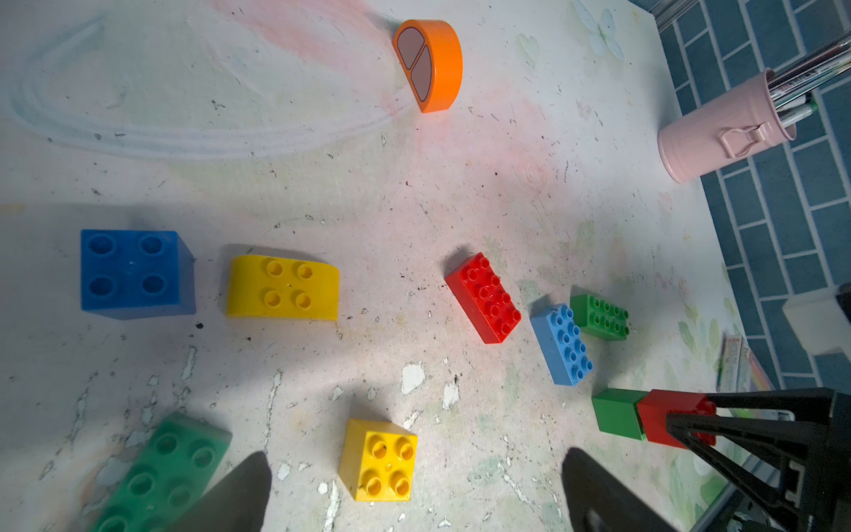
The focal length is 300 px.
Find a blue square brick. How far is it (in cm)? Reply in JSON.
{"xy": [556, 331], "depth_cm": 26.8}
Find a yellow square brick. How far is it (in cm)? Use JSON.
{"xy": [276, 287], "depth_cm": 16.9}
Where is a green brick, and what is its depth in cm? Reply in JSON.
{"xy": [616, 403], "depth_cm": 28.1}
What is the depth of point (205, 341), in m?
0.166
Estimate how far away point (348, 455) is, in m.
0.175
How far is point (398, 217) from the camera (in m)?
0.235
